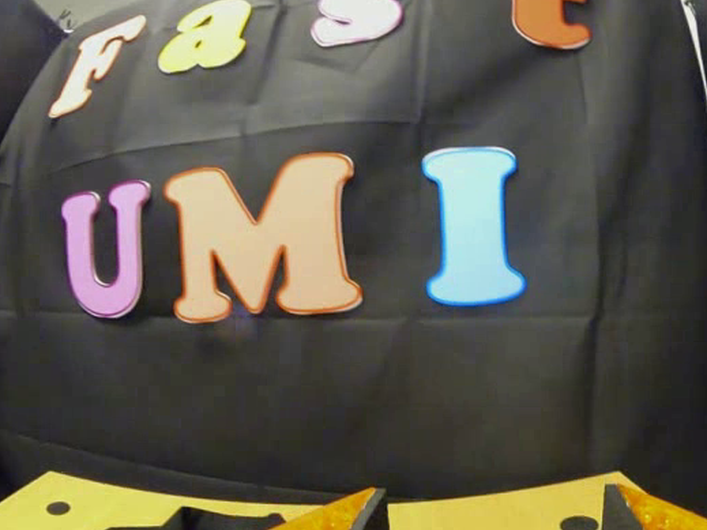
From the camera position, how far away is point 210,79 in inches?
33.22

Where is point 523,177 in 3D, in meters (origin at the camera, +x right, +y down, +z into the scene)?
(0.278, -0.176, 0.713)

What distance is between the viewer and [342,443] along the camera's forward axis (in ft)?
2.321

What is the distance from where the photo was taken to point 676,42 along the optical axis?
0.714 metres

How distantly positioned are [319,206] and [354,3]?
532 mm

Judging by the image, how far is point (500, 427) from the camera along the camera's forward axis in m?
0.660

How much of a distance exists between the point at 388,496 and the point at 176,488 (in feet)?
1.426

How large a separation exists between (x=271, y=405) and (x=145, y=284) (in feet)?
1.167

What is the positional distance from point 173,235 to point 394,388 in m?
0.512

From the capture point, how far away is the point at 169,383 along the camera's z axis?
767 millimetres

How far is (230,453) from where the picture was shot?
0.735m

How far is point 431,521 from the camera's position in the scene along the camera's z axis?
1.680 feet

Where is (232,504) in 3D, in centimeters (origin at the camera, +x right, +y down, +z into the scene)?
(-22.8, 41.6, 61.6)

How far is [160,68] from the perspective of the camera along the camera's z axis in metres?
0.877

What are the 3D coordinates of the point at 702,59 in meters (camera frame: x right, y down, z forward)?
(0.760, -0.623, 0.740)

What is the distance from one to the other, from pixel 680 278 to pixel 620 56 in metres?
0.530

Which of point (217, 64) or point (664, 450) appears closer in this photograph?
point (664, 450)

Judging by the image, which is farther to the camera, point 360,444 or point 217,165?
point 217,165

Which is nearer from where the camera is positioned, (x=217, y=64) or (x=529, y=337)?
(x=529, y=337)

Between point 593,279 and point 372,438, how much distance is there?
0.479 metres

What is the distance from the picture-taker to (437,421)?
2.233 ft
